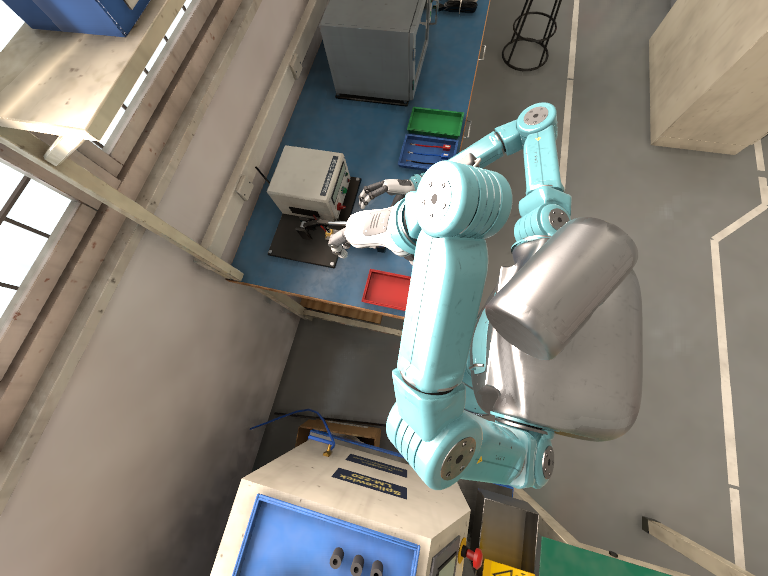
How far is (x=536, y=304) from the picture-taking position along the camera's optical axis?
0.393 meters

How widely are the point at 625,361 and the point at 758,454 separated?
183.8cm

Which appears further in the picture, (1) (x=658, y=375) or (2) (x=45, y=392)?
(1) (x=658, y=375)

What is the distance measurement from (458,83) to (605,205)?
131.7 centimetres

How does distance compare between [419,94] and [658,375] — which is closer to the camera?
[419,94]

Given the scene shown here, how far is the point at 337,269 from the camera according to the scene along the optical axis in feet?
3.501

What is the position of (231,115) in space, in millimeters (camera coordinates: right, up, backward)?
(-493, 558, -975)

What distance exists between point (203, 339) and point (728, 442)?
2.450 m

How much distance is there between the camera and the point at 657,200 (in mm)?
1905

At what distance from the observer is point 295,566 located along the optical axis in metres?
0.588

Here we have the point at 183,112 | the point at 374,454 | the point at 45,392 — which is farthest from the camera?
the point at 374,454

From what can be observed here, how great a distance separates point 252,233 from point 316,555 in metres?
0.983

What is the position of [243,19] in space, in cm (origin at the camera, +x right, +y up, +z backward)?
(-43.2, 82.7, -92.8)

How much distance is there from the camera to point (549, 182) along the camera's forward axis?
0.691 meters

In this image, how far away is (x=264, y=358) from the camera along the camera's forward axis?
1.514 m

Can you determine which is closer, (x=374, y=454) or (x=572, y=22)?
(x=374, y=454)

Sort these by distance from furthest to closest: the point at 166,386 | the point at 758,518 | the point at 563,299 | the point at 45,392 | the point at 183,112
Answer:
1. the point at 758,518
2. the point at 166,386
3. the point at 183,112
4. the point at 45,392
5. the point at 563,299

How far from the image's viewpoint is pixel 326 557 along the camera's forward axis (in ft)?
1.931

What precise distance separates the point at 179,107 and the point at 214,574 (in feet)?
3.622

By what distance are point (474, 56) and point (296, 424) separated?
6.599 feet

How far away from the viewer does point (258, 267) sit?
109.4 cm

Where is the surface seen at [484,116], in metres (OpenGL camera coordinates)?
(0.736, 1.257, -2.208)

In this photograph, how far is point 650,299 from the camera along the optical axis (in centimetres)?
172.7
